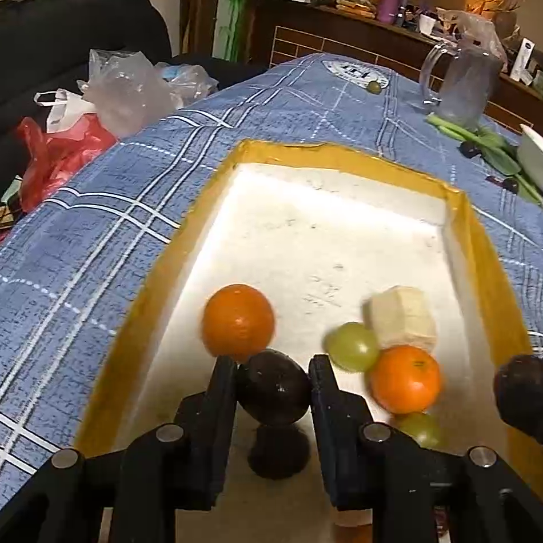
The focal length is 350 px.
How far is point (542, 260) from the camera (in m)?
0.281
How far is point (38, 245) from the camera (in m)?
0.180
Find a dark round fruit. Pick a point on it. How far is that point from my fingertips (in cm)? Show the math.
Where the fingertips would meet: at (272, 365), depth ≈ 13.1 cm
Dark round fruit: at (273, 387), depth ≈ 10.8 cm
Ahead = object depth − fingertip depth = 10.8 − 13.1 = -2.3 cm
Right of the fingertips ≈ 0.0 cm
Down from the fingertips ≈ 0.1 cm
Total distance = √(ahead² + right² + down²) = √((-2.3)² + 0.0² + 0.1²) = 2.3 cm
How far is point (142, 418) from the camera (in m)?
0.135
